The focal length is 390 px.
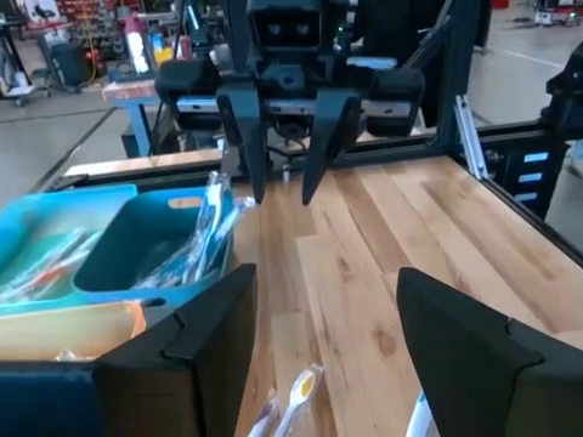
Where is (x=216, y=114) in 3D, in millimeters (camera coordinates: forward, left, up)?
(304, 58, 80)

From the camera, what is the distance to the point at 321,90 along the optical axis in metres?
0.264

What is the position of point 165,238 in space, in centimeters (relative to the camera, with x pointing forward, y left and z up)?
(55.3, 17.7, -2.8)

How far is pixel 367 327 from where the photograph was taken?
402 mm

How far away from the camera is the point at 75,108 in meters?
4.731

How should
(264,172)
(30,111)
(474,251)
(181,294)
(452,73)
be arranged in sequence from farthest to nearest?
(30,111) > (452,73) > (474,251) > (181,294) > (264,172)

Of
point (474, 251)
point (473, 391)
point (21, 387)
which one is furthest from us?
point (474, 251)

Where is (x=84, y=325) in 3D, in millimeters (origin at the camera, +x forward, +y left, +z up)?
(371, 197, -102)

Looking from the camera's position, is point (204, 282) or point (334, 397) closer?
point (334, 397)

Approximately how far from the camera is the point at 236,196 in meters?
0.680

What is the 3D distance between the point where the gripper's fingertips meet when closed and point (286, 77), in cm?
20.7

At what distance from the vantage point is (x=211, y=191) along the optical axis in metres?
0.504

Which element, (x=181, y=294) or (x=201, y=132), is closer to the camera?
(x=201, y=132)

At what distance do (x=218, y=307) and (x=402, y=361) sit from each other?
0.330m

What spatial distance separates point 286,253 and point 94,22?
601.0cm

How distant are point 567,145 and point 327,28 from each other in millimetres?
708

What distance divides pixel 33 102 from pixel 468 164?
595.3 centimetres

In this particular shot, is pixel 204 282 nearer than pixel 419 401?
No

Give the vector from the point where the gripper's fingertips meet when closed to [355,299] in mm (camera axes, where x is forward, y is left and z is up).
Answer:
(330, -61, -70)

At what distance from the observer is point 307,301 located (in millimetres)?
442

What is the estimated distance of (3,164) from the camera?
3.441m

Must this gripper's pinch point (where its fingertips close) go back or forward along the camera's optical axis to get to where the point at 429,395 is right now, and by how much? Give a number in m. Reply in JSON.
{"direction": "back", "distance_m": 0.023}

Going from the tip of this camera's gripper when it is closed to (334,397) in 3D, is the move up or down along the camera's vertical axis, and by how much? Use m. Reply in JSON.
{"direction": "down", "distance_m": 0.135}

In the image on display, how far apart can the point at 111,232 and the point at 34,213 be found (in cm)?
22.3

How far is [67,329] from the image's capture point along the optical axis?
14.61 inches

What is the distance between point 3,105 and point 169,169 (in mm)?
5818

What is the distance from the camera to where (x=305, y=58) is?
0.274 m
